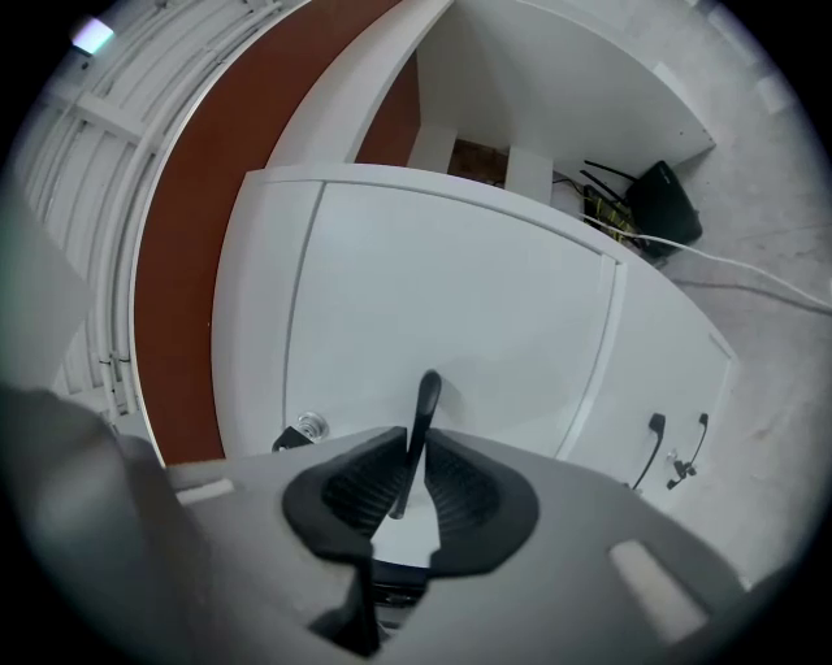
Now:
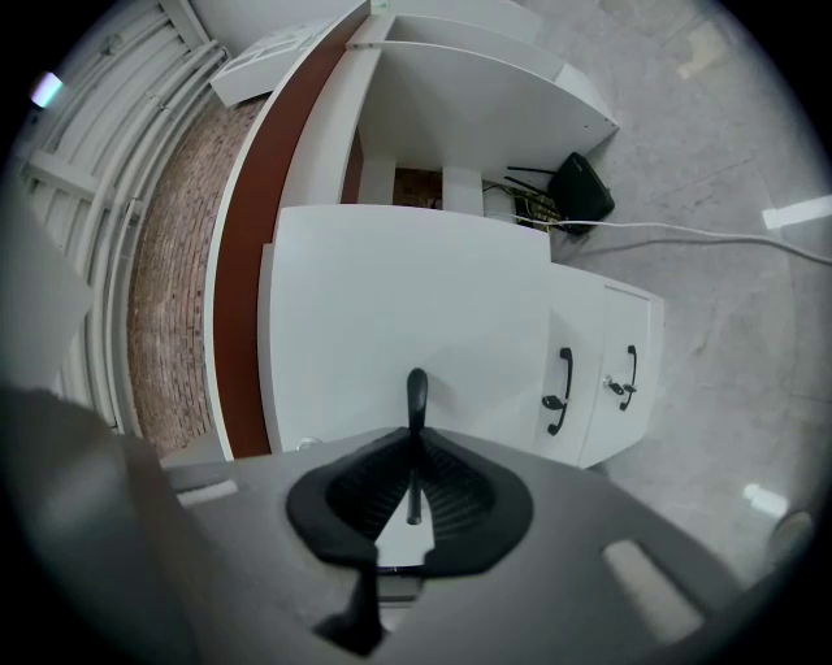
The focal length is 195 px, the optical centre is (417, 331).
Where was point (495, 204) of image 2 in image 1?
[563, 201]
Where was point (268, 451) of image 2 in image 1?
[222, 457]
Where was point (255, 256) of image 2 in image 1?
[228, 191]
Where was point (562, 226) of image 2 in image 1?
[637, 241]
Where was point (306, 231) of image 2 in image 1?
moved
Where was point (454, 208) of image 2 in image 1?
[517, 195]
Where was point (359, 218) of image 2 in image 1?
moved
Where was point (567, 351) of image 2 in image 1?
[660, 421]
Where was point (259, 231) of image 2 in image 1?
[242, 157]
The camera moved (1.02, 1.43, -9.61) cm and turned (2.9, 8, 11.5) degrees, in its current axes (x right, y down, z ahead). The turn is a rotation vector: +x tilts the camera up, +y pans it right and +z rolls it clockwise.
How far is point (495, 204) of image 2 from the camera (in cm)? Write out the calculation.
Match in image 1: (563, 201)
Lens distortion: too large to triangulate
Depth by eye ≈ 72.1 cm
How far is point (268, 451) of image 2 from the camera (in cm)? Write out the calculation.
Match in image 1: (222, 457)
Lens distortion: too large to triangulate
Depth by eye ≈ 18.3 cm
